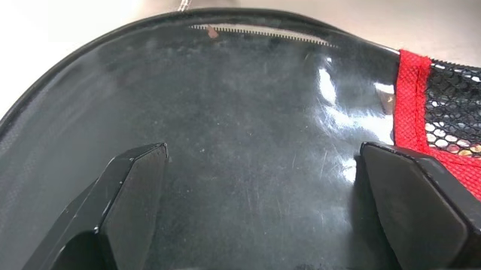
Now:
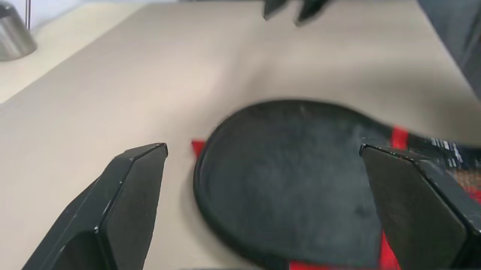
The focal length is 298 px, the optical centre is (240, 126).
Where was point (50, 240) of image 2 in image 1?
on the gripper
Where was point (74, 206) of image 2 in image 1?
on the gripper
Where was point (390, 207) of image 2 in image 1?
on the gripper
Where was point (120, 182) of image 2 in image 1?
on the gripper
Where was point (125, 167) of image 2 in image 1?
on the gripper
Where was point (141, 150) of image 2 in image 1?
on the gripper
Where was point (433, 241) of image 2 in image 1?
on the gripper
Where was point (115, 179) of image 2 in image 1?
on the gripper
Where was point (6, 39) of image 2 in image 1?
out of view
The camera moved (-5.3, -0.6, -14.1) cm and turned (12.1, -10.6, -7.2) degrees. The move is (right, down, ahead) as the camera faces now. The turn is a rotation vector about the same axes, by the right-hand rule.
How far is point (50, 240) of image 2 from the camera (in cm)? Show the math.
Same point in image 1: it moves with the camera, so can't triangulate
Estimated depth ≈ 5.7 cm
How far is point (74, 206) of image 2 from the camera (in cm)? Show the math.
Same point in image 1: it moves with the camera, so can't triangulate
Estimated depth ≈ 6.4 cm
